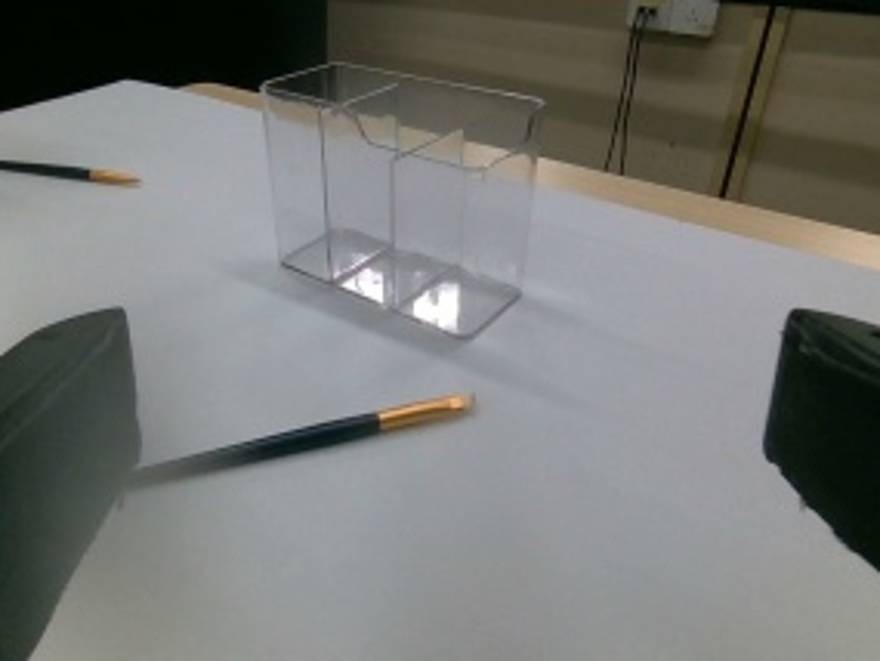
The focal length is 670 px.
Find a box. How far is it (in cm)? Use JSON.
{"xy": [387, 227], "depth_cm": 31.1}
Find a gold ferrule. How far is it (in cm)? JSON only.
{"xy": [418, 412], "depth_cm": 26.5}
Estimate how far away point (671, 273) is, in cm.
36.7
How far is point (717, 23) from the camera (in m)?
1.312
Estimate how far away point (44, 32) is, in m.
1.362
